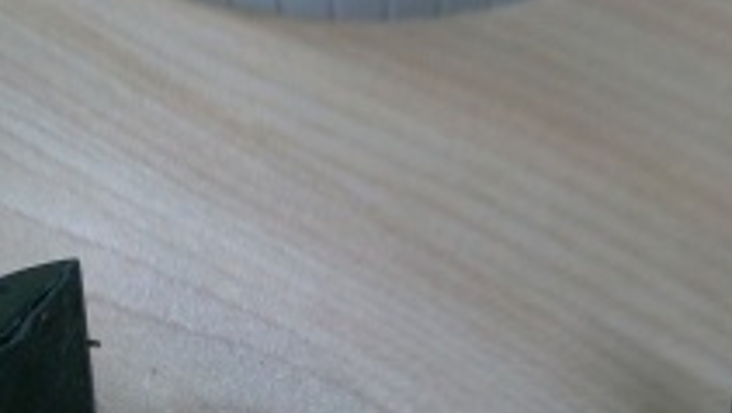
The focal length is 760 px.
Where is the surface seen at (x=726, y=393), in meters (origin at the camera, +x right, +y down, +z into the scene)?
(0.053, 0.027, 0.110)

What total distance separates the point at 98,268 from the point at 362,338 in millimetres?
44

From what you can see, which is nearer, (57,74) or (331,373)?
(331,373)

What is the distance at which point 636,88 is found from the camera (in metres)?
0.139

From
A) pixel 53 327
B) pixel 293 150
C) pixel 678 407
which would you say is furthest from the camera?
pixel 293 150

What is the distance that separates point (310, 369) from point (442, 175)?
4.0 cm

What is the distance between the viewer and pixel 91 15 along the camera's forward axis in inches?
5.78

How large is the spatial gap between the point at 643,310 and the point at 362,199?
0.048 m

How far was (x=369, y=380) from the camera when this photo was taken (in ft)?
0.363

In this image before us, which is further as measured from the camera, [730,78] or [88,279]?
[730,78]

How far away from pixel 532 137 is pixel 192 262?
0.062 m

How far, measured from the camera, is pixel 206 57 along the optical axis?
0.142 metres

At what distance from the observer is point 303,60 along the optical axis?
0.141 m

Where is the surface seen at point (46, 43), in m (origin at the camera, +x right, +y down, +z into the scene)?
(-0.061, -0.031, 0.143)

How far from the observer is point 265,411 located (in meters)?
0.108

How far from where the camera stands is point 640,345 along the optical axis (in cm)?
11.4

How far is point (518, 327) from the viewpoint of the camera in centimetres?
11.5

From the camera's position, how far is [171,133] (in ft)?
0.436

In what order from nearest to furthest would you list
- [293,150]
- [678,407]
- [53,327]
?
[53,327]
[678,407]
[293,150]

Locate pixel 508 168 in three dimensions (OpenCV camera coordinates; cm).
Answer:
(2.4, -0.6, 13.0)

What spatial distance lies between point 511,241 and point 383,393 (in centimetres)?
3.3

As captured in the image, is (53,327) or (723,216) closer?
(53,327)
